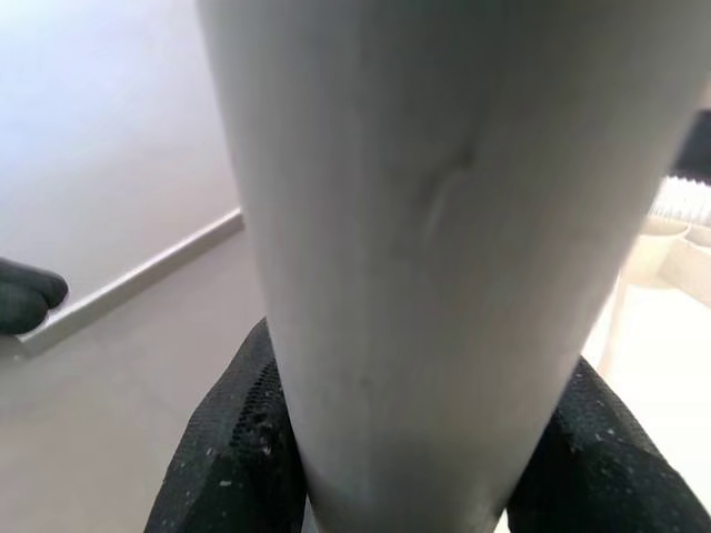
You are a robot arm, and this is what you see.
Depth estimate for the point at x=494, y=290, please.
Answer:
Relative to the camera, the point at x=494, y=290 sits at a depth of 51 mm.
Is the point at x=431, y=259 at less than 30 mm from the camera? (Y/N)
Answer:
N.
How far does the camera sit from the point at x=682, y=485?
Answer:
The point at x=682, y=485 lies at roughly 58 mm from the camera.
